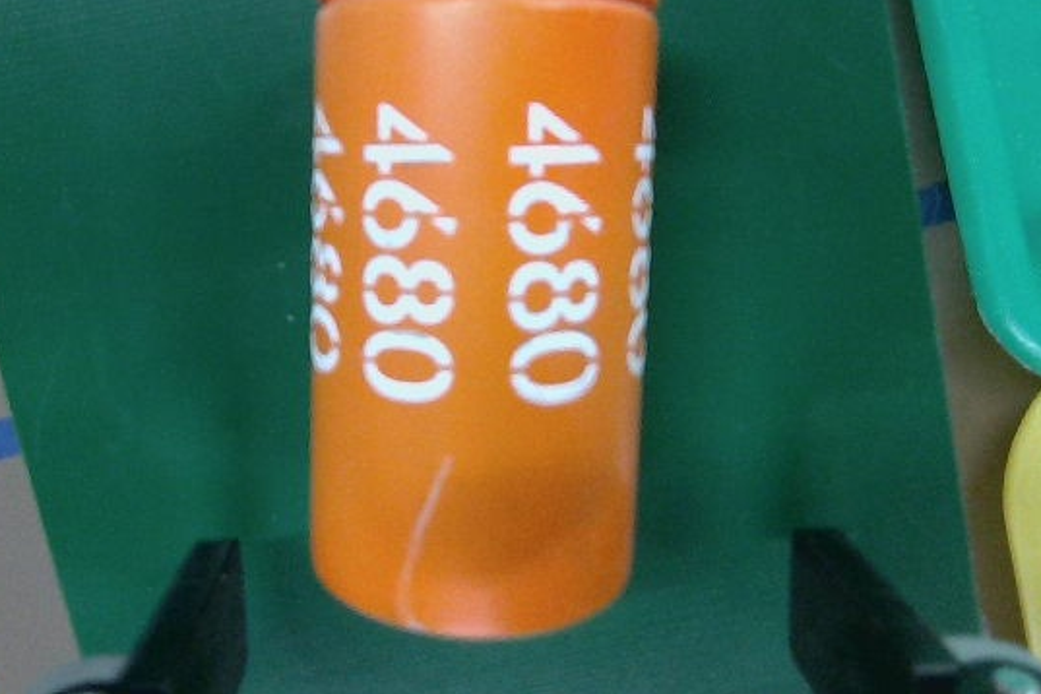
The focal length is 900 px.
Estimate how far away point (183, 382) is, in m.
0.14
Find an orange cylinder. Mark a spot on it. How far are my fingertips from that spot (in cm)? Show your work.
Where the fingertips would meet: at (510, 555), depth: about 16.0 cm
Orange cylinder: at (485, 86), depth: about 10.3 cm
Forward = object depth - fingertip depth = 10.3 - 16.0 = -5.7 cm
Right of the fingertips: about -0.7 cm
Down from the fingertips: about -7.4 cm
Straight-line distance = sqrt(forward^2 + right^2 + down^2) = sqrt((-5.7)^2 + (-0.7)^2 + (-7.4)^2) = 9.4 cm
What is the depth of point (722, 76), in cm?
13.9
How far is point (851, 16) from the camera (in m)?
0.14
